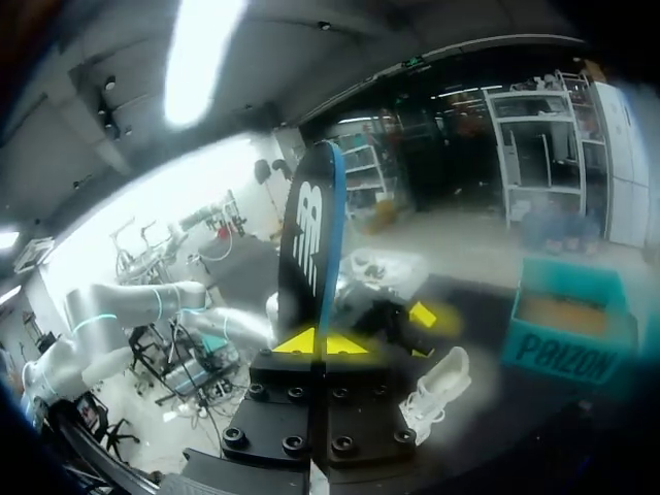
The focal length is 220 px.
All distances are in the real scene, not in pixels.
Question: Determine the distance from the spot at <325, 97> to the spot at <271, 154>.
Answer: 1.86 m.

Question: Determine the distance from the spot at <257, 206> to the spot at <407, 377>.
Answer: 4.71 m.

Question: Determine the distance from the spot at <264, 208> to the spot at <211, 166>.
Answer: 1.56 m.

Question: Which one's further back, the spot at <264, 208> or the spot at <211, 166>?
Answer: The spot at <264, 208>.

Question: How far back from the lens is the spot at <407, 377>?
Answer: 0.47 m.

